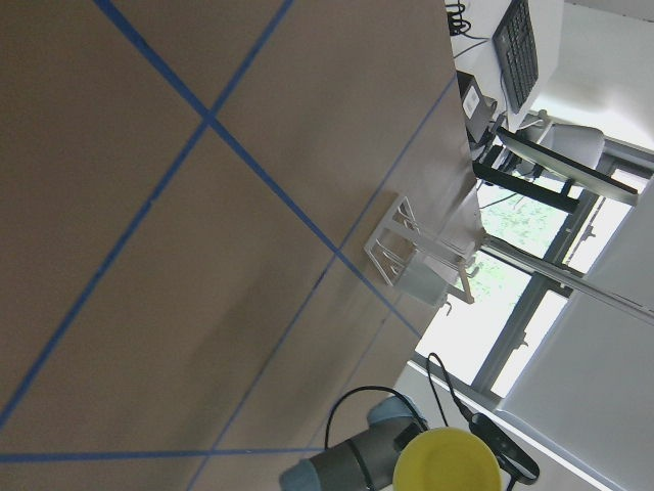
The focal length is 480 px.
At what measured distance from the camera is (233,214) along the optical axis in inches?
22.90

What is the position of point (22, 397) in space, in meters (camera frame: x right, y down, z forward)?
(-0.298, 0.146, 0.463)

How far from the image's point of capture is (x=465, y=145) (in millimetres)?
1071

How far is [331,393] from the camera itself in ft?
3.687

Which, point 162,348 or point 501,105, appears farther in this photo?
point 501,105

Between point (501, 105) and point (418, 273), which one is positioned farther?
point (501, 105)

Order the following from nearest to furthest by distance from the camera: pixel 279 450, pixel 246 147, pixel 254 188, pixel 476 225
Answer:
pixel 246 147
pixel 254 188
pixel 279 450
pixel 476 225

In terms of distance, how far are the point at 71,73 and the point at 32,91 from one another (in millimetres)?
32

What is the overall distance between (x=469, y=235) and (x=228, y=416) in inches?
36.53

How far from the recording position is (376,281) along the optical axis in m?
1.031

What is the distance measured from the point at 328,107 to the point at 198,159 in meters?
0.209

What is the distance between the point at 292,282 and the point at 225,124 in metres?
0.321

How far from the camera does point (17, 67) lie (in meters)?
0.337

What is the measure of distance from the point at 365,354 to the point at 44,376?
0.823m

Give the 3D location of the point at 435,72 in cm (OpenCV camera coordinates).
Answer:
(18.5, -30.2, 81.4)

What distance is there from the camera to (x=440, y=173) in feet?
3.399

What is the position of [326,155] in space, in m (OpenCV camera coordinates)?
(-0.002, -0.132, 0.678)

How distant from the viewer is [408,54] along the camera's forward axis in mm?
720

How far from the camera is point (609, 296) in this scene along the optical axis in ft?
4.451

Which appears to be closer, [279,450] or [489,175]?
[279,450]

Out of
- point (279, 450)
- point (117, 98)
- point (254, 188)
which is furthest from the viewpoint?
point (279, 450)

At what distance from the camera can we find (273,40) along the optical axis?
19.92 inches

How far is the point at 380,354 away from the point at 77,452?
853 mm
